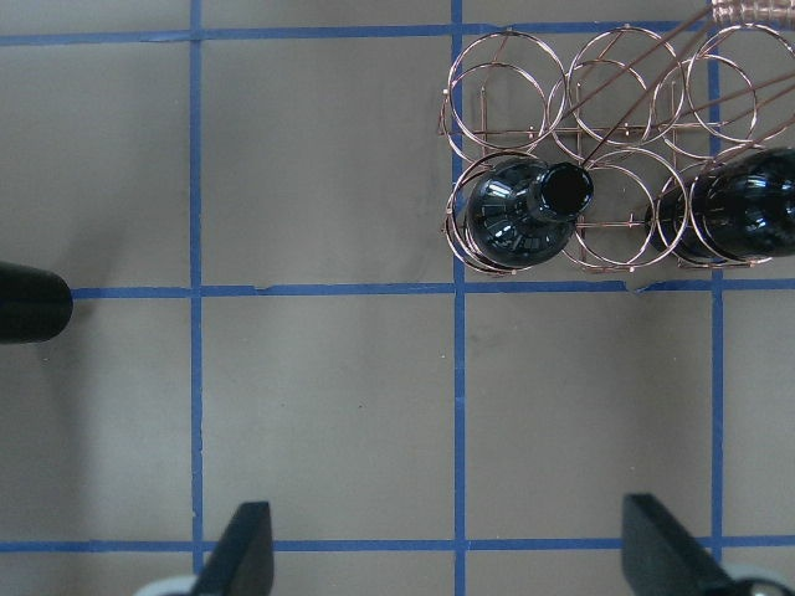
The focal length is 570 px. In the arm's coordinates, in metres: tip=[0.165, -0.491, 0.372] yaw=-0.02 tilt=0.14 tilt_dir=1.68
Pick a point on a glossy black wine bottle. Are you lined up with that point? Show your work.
Glossy black wine bottle: at (506, 195)
Spot straight below the gripper: (423, 378)
Gap right in the image ≈ 0.050 m
Gap up in the image ≈ 0.129 m
Image right, in the arm's axes = (cos(yaw), sin(yaw)) = (cos(-0.02), sin(-0.02)) = (1.000, -0.020)
Image up, in the arm's axes = (-sin(yaw), cos(yaw)) = (0.020, 1.000)
Move = gap right · image right + gap up · image up = 0.050 · (1.000, -0.020) + 0.129 · (0.020, 1.000) = (0.053, 0.128) m
Goal = tip + move = (0.165, -0.491) + (0.053, 0.128) = (0.218, -0.363) m
Distance to move = √(0.053² + 0.128²) = 0.139 m
Lined up (within 0.02 m)? 0.139 ≥ 0.02, so no
